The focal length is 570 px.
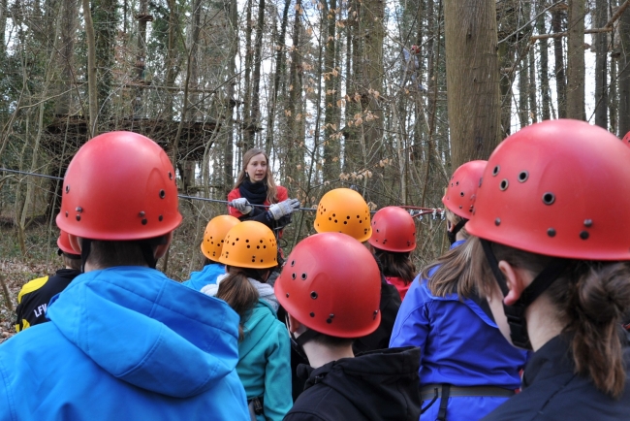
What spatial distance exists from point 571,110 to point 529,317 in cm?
937

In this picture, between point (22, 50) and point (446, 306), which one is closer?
point (446, 306)

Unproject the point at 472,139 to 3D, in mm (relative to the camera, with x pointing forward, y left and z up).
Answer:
(4758, -1322, 598)

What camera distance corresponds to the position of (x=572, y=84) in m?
10.0

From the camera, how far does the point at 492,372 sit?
267cm

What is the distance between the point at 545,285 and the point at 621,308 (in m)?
0.18

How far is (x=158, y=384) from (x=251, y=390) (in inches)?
77.1

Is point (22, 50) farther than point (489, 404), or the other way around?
point (22, 50)

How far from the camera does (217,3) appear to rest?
11484mm

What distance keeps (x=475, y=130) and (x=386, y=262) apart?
1342 millimetres

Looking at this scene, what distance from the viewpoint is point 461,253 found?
268 centimetres

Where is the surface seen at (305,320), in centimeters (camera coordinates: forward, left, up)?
(246, 4, -48)

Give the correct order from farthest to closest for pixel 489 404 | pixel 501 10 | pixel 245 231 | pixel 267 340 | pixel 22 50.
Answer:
pixel 22 50, pixel 501 10, pixel 245 231, pixel 267 340, pixel 489 404

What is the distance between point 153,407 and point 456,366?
1.61 m

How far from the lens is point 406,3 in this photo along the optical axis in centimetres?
1135

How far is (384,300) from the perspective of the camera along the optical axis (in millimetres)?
3576

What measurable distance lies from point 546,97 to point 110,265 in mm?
20804

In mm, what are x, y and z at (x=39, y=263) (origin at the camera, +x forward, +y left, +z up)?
(15273, 7433, -1424)

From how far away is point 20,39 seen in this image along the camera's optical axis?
12742 mm

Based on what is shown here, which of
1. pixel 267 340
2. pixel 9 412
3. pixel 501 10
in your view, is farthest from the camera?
pixel 501 10

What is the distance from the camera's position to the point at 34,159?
13.7 m

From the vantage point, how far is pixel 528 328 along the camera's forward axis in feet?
4.91

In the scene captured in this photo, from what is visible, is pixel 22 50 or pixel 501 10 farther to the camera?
pixel 22 50
